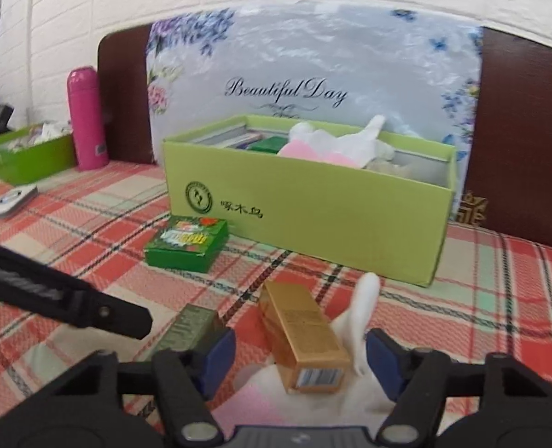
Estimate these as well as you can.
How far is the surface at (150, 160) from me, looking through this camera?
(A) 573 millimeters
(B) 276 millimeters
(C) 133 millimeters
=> A
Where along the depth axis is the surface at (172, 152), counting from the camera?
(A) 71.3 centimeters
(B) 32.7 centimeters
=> B
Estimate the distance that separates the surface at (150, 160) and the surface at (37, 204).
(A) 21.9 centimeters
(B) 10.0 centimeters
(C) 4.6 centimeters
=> A
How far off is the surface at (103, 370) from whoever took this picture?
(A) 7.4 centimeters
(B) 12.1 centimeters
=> A
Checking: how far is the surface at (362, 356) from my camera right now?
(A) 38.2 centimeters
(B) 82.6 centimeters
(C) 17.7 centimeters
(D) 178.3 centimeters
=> C
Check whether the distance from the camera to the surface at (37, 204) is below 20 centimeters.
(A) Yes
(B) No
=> B
